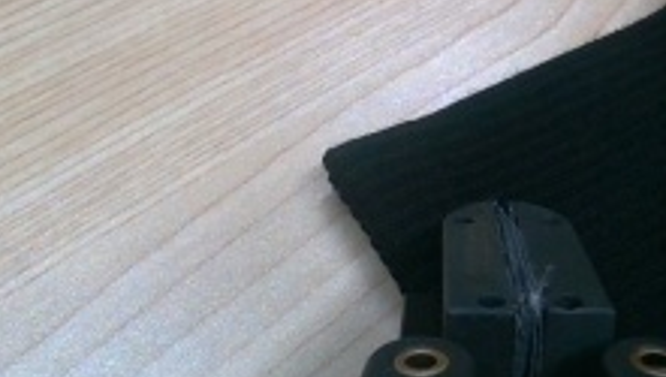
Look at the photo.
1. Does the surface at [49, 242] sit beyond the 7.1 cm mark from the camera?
yes
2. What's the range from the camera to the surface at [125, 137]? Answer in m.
about 0.132 m
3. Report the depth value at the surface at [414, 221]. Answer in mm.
about 102 mm
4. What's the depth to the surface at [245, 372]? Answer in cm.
about 10.8 cm
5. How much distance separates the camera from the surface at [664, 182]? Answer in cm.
about 10.8 cm
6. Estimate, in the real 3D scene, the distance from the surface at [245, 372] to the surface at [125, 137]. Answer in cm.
about 5.2 cm
